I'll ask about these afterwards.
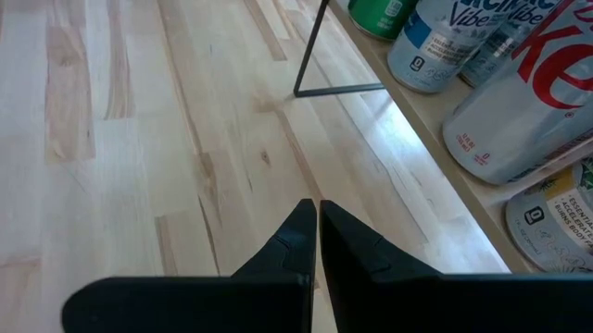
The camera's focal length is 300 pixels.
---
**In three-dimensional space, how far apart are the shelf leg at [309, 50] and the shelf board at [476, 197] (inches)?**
10.0

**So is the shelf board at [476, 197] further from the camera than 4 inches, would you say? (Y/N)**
Y

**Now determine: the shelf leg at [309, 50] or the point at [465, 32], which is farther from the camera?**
shelf leg at [309, 50]

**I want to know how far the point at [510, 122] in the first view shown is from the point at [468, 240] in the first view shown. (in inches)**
9.4

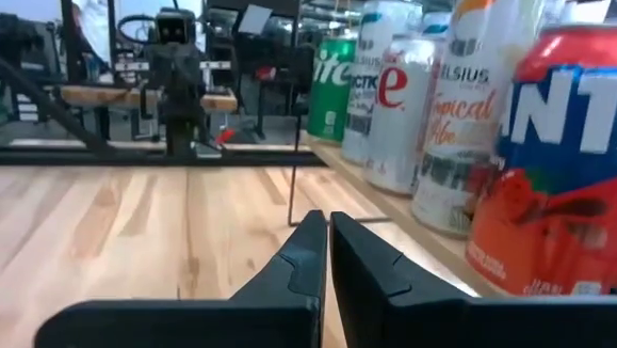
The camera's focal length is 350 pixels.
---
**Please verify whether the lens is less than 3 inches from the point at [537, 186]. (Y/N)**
N

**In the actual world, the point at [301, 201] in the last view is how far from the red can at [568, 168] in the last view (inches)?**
19.2

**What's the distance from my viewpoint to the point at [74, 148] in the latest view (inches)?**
27.2

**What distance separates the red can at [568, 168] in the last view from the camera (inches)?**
5.3

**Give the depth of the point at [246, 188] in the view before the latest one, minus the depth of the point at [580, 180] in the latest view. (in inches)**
7.6

